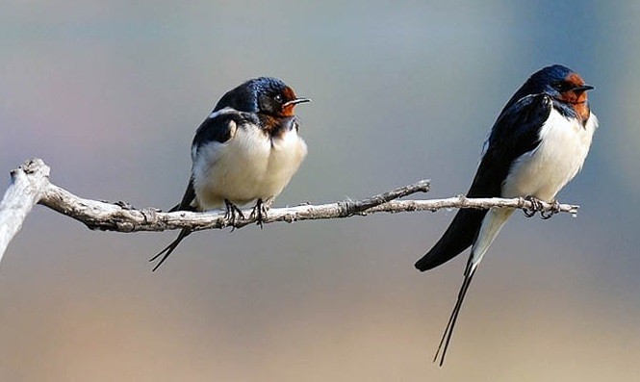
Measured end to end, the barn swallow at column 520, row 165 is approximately 0.175 meters.
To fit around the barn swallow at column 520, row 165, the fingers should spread 0.048 meters.
